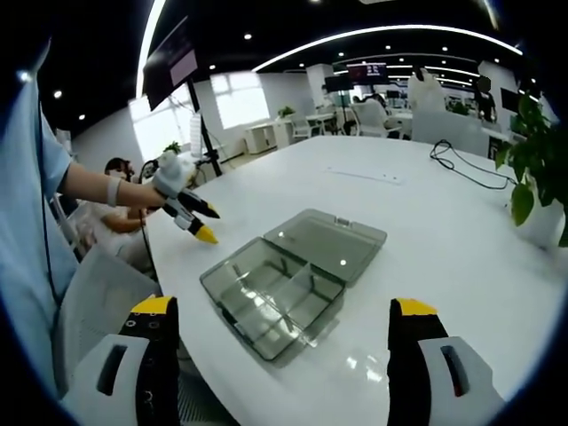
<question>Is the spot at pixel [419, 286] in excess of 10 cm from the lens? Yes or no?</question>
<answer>Yes</answer>
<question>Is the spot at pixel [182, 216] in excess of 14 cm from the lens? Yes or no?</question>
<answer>Yes</answer>
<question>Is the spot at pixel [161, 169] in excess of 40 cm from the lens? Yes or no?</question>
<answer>No</answer>
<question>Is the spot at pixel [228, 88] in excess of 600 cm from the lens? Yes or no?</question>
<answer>No</answer>
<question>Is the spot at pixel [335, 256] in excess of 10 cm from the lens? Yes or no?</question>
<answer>Yes</answer>
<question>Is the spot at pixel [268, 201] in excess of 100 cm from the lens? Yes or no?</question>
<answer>No</answer>
